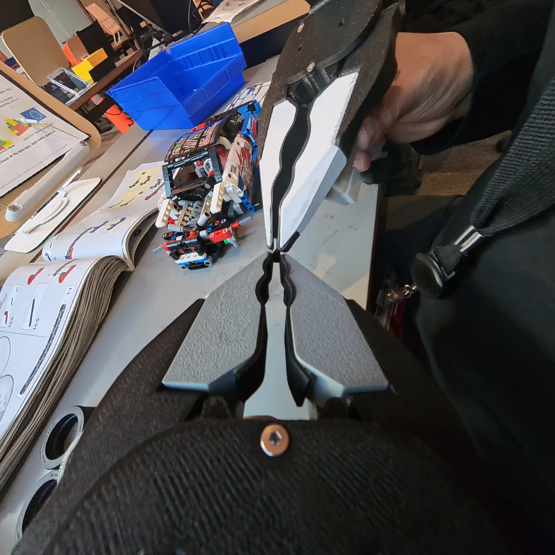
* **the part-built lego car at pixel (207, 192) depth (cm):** 26.1
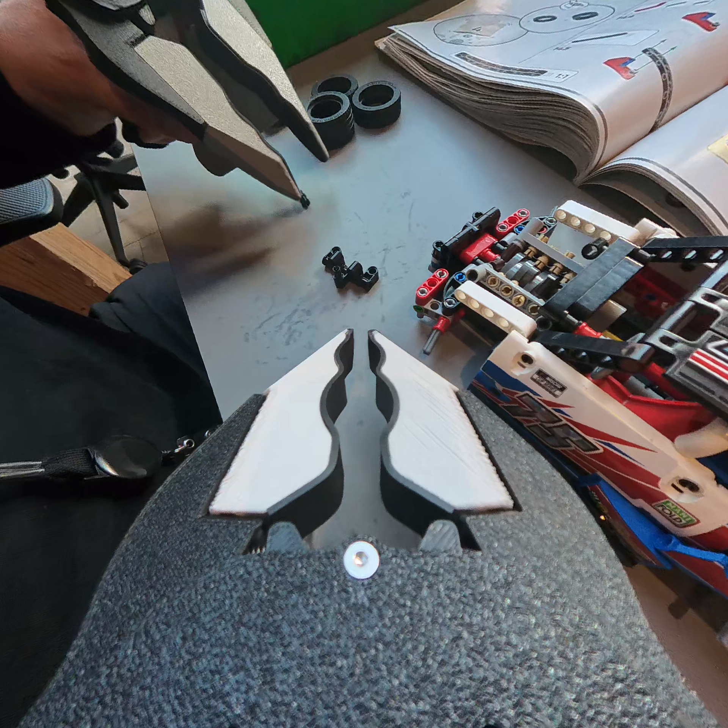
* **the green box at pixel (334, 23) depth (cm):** 31.1
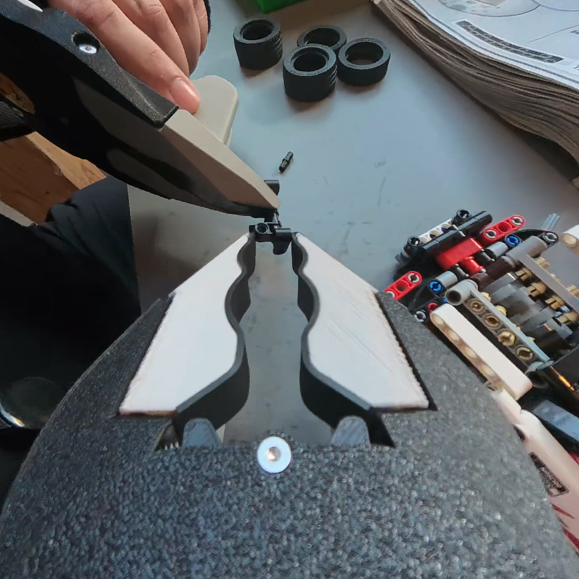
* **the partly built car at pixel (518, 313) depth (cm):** 13.6
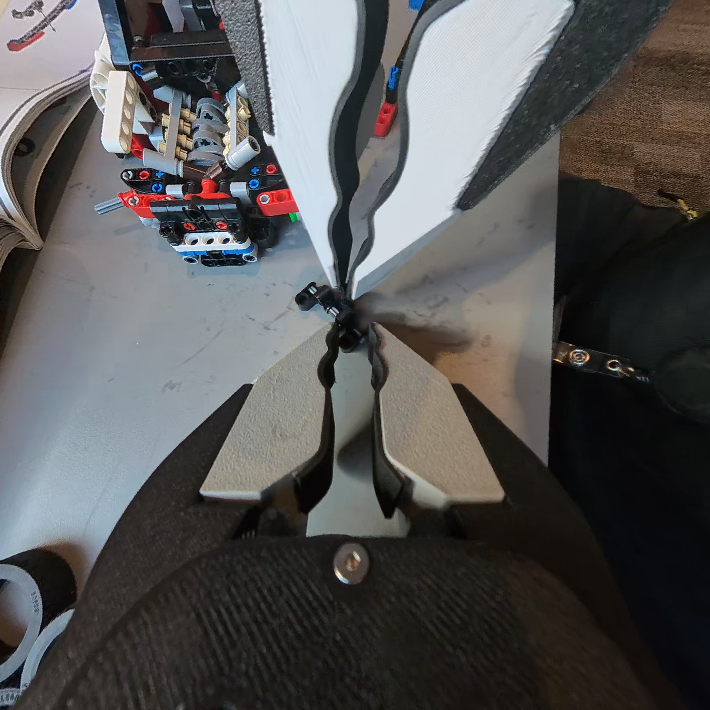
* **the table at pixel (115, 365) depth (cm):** 15.3
